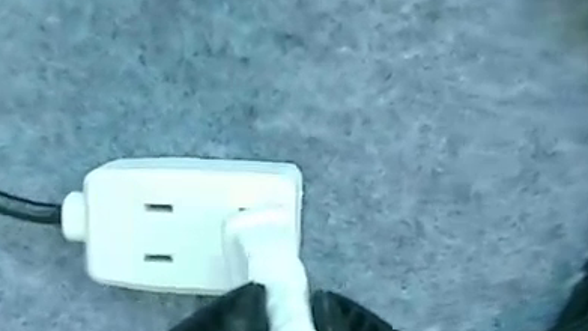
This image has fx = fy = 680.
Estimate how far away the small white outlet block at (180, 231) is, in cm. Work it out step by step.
Actual span: about 2.9 cm
Endpoints: (177, 293), (184, 159)
Span in the image = sqrt((184 - 177)^2 + (293 - 159)^2) = 134 px
Depth = focal length * actual span / span in the image = 680 * 2.9 / 134 = 14.7 cm
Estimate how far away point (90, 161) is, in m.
0.152
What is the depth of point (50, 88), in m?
0.146
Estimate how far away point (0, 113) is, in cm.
14.9
